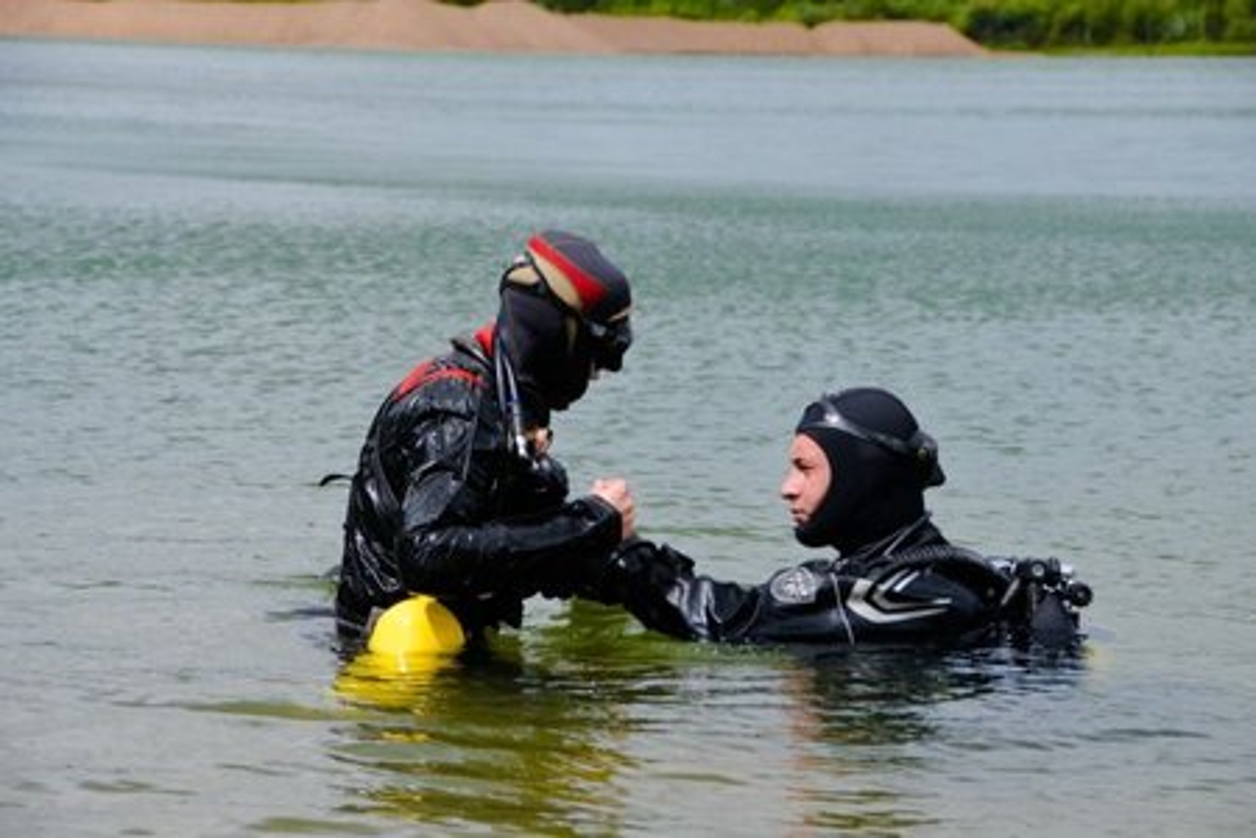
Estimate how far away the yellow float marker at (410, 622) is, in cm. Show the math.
Edges: (368, 637), (466, 636)
True size across the view ≈ 32.1 cm
Size in pixels = sqrt((466 - 368)^2 + (637 - 636)^2) = 98 px
Focal length ≈ 3140 px
Distance from the camera = focal length * true size / size in pixels = 3140 * 32.1 / 98 = 1028.5 cm
